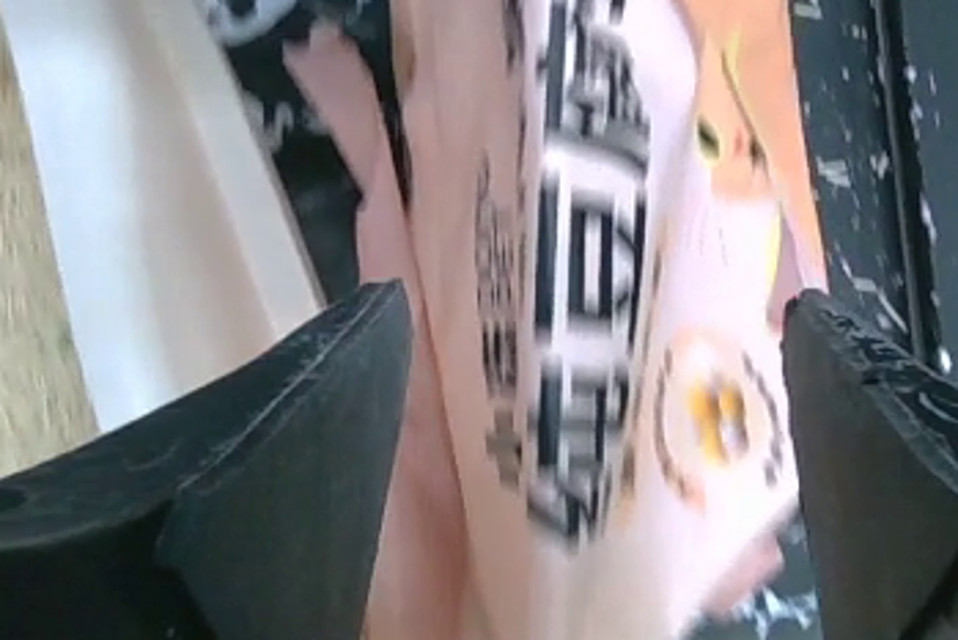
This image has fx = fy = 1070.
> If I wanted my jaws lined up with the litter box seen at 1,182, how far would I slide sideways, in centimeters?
Should be 18.5cm left.
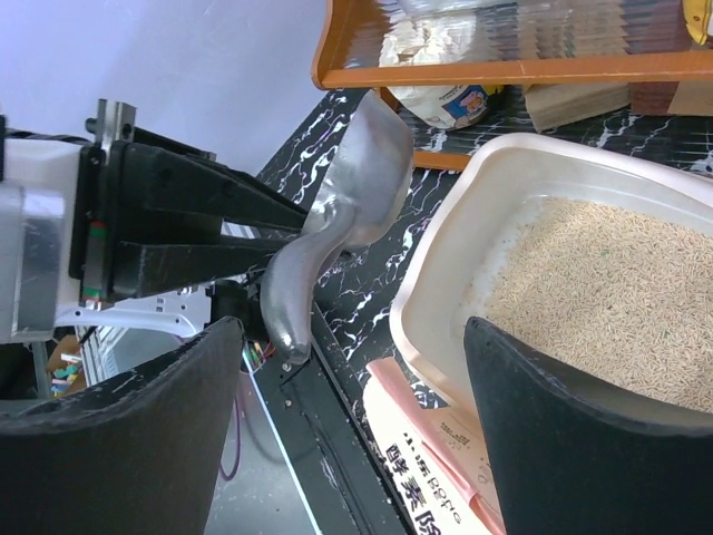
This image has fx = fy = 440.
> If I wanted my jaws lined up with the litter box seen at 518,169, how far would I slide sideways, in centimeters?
Should be 17.8cm right.
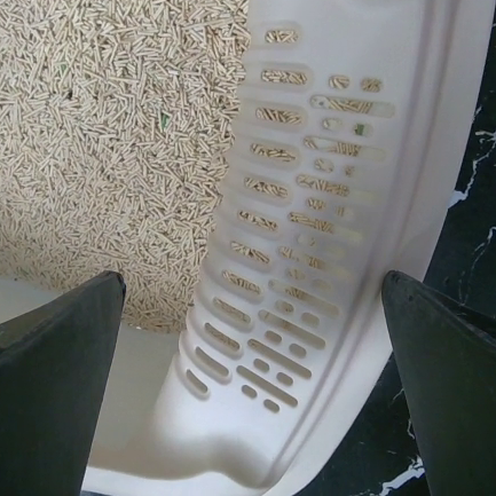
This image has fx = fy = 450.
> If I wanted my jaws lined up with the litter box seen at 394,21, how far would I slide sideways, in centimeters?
Should be 3.9cm right.
